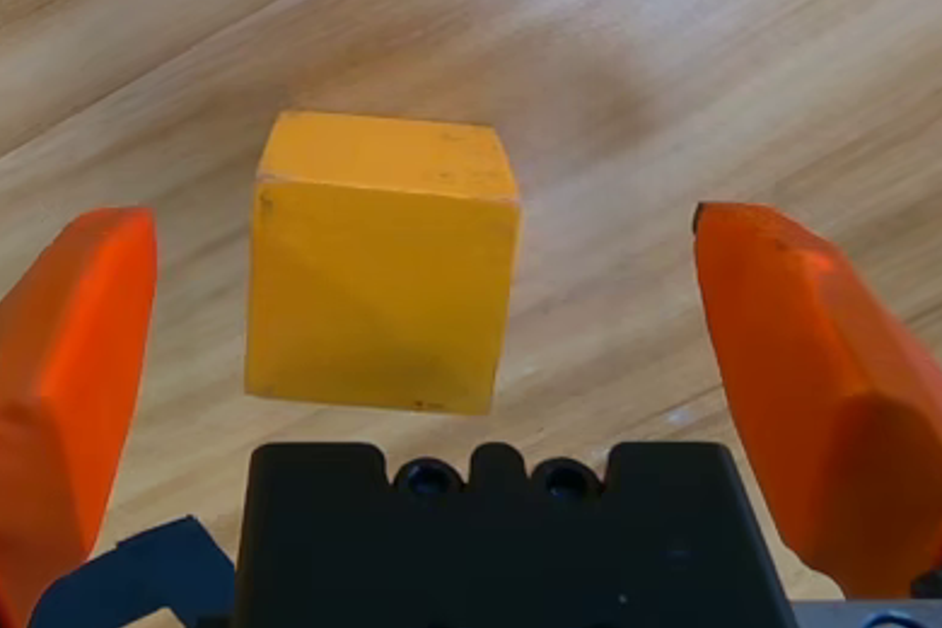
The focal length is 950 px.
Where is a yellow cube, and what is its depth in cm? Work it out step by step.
Location: (385, 218)
Edges: (252, 251), (509, 273)
Apparent span = √((509 − 252)² + (273 − 251)²) = 258 px
Actual span ≈ 3.6 cm
Depth = focal length × actual span ÷ apparent span = 950 × 3.6 ÷ 258 = 13.3 cm
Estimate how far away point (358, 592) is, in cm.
7.0
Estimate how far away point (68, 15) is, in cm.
16.9
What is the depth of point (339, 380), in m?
0.137
